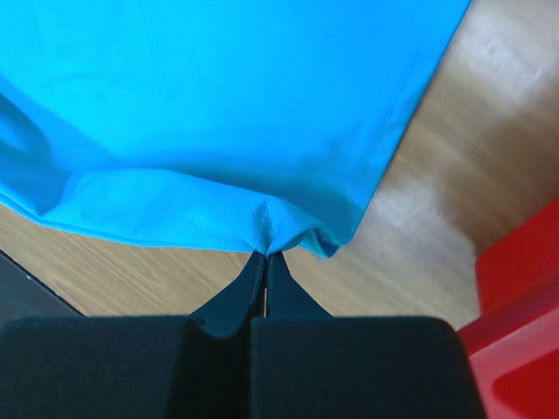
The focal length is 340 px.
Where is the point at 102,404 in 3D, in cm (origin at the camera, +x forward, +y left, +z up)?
(2.9, 1.5, -1.7)

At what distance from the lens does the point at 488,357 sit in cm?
11.0

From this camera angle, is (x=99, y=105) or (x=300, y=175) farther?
(x=99, y=105)

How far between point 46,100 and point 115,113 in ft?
0.18

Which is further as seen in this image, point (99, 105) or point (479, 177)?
point (99, 105)

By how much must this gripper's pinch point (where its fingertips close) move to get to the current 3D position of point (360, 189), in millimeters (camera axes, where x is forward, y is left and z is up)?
(29, -47, 31)

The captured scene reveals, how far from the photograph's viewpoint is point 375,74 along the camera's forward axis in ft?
0.49

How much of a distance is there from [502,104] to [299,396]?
0.16 m

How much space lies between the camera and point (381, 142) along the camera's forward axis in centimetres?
16.4

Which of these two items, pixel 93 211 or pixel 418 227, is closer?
pixel 418 227

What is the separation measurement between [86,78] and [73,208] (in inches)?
3.47

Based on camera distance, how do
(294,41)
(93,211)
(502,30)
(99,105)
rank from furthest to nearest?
1. (93,211)
2. (99,105)
3. (294,41)
4. (502,30)

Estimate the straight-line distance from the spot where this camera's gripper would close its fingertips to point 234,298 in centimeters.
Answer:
5.8

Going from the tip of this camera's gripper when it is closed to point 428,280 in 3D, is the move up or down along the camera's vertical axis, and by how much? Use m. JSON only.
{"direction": "down", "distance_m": 0.019}

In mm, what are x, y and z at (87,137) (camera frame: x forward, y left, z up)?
(225, 129, 49)

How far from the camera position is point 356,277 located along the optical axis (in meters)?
0.21

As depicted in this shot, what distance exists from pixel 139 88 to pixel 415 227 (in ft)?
0.56

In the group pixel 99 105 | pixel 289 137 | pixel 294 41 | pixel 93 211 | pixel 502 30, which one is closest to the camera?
pixel 502 30

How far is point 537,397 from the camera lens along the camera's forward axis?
0.12 m

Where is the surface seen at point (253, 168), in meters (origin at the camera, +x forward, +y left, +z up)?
(0.193, 0.016, 0.024)

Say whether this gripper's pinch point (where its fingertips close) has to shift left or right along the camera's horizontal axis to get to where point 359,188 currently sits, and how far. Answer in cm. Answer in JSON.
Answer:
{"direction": "right", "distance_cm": 4.6}

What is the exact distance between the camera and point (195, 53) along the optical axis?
6.87 inches

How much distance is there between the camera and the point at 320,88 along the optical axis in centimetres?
16.1

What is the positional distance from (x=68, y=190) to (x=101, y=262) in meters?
0.07

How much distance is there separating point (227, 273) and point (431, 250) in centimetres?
13.3

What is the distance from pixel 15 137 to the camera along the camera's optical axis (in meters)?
0.24

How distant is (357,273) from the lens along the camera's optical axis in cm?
20.4
